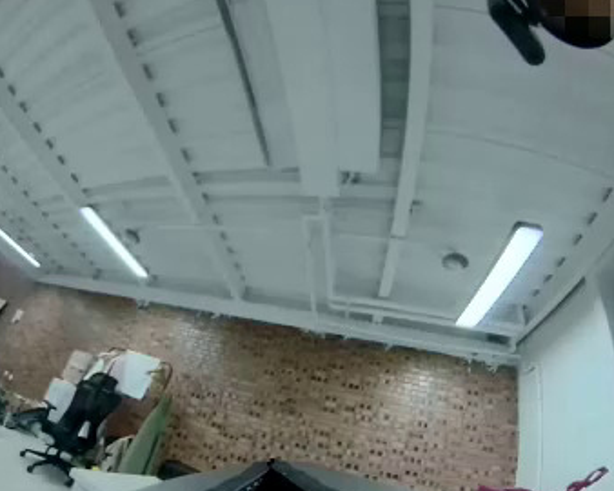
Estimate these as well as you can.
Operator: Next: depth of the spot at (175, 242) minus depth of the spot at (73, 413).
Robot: 5.2 feet.
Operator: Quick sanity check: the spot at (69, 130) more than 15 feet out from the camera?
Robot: No.
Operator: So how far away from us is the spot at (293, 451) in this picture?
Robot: 6.9 feet.
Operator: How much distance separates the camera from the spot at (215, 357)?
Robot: 9.5 feet.
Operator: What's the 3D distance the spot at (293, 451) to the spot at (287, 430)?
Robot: 0.7 feet.
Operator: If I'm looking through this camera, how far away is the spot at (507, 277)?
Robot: 5.9 feet.
